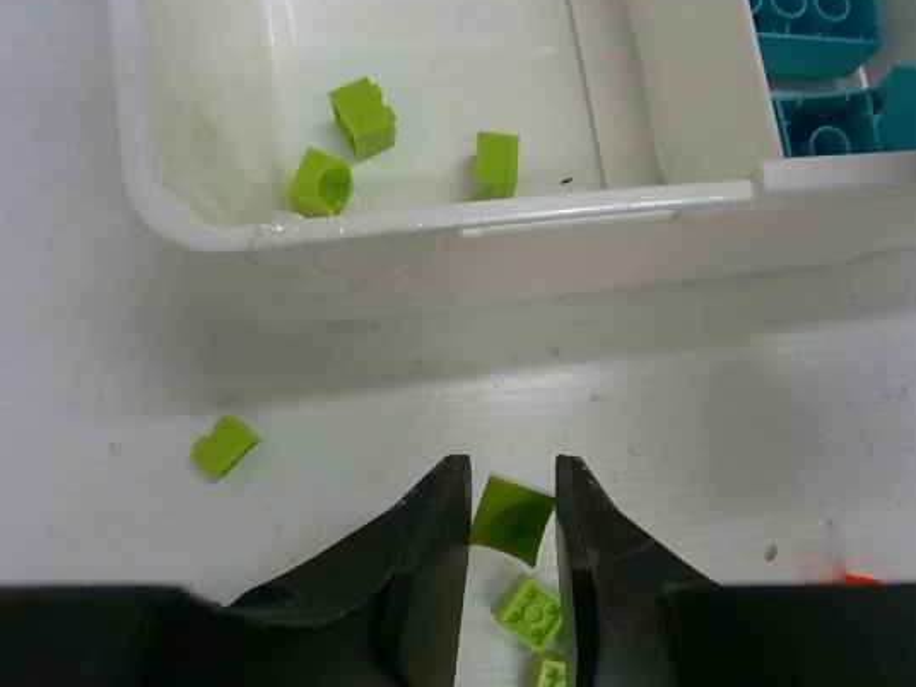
Question: How wide do my fingers need to spread to hold the lime green brick at 528,610? Reply in plain English.
Answer: I'd put it at 19 millimeters.

Question: What's the 3D distance the lime green brick at 528,610 to the lime green lego at 231,440? Reply in plain English.
Answer: Estimated: 98 millimeters.

Question: Depth estimate for the lime green brick at 528,610, please. Reply in plain English.
Answer: 194 millimeters.

